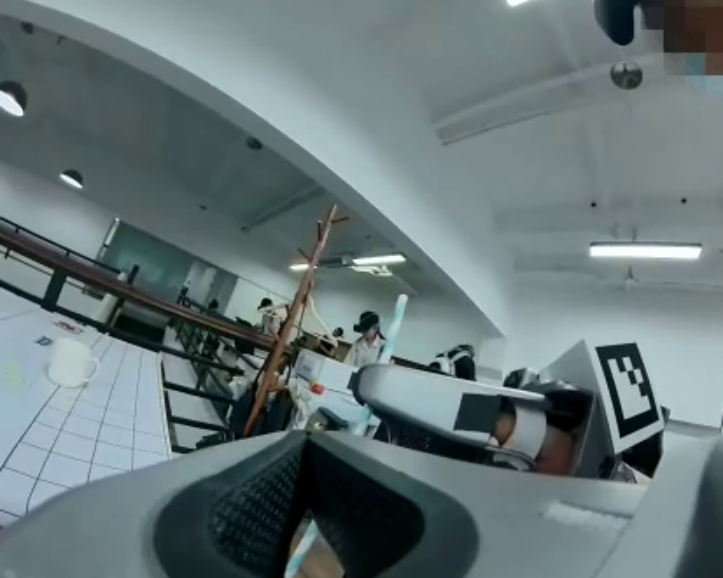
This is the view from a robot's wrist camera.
Operator: What distance is there between the cup at [70, 365] and the spot at pixel [466, 142]?
Robot: The real-world distance between the cup at [70, 365] and the spot at pixel [466, 142] is approximately 3.34 metres.
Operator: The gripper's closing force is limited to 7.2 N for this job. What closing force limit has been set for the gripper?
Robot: 7.2 N
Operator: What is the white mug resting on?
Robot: A white surface with a dark grid
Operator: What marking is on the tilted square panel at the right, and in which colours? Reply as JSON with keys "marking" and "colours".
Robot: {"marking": "square blocky fiducial-style tag", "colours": ["black", "white"]}
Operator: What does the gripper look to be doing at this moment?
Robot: It seems to be handling a thin striped stick, perhaps a straw.
Operator: What is the distance between the camera and the spot at pixel [175, 412]?
Robot: Measured from the camera, the spot at pixel [175, 412] is 2.22 metres away.
Operator: The spot at pixel [442, 347] and the spot at pixel [466, 142]: which of them is farther from the lens?
Robot: Of the spot at pixel [442, 347] and the spot at pixel [466, 142], the one sitting further away is the spot at pixel [442, 347].
